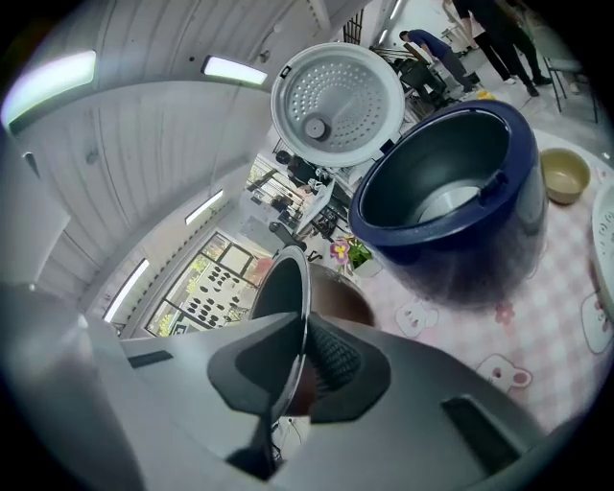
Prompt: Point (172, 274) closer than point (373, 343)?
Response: No.

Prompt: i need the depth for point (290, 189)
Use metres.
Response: 4.56 m.

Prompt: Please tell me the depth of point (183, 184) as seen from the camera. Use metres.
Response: 2.06 m.

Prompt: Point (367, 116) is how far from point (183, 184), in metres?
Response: 3.09 m.

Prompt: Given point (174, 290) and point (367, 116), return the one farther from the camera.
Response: Point (174, 290).

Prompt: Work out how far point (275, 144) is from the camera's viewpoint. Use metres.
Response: 3.70 m.

